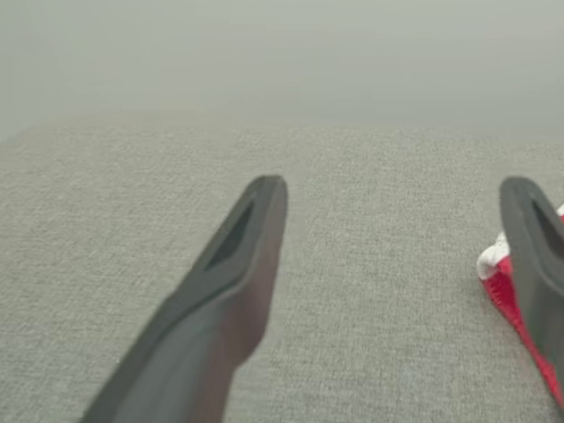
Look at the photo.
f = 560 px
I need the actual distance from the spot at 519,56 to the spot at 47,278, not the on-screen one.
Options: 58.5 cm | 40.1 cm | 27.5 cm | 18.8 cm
58.5 cm
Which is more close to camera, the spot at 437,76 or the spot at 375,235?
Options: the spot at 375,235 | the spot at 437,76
the spot at 375,235
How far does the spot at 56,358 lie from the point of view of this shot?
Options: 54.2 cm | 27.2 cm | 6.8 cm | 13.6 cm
27.2 cm
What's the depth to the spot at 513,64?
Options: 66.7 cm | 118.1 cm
66.7 cm
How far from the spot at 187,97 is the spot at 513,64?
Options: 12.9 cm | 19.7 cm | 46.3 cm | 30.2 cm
46.3 cm
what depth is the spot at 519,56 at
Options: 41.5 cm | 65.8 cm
65.8 cm
